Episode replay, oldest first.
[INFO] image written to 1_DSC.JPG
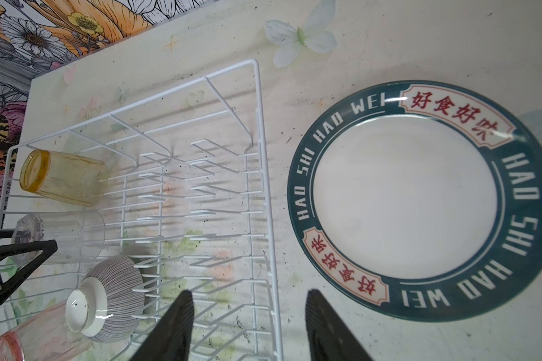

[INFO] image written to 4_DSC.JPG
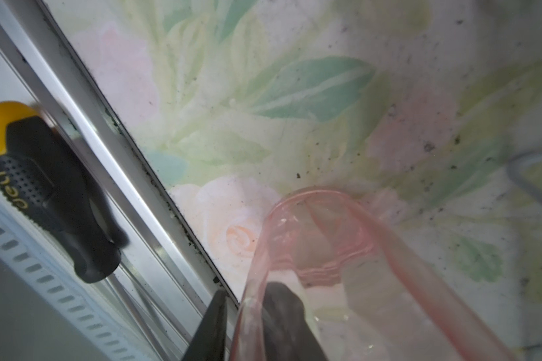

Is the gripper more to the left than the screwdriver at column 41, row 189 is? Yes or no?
No
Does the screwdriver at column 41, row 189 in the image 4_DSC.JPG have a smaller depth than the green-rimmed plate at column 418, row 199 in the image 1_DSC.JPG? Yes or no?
Yes
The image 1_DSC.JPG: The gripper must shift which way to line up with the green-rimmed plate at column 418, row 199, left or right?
Right
